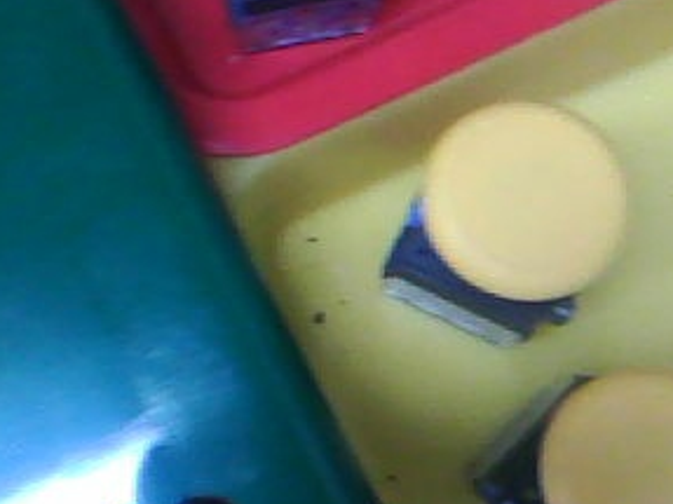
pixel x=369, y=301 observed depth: 29.8 centimeters
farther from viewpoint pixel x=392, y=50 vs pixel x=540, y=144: pixel x=392, y=50
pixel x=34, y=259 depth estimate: 22.2 centimeters
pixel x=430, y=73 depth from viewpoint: 27.7 centimeters
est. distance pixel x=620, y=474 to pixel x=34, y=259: 11.7 centimeters
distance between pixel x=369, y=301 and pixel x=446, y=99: 5.4 centimeters
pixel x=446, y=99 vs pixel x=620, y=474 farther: pixel x=446, y=99
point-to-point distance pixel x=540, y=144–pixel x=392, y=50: 6.2 centimeters
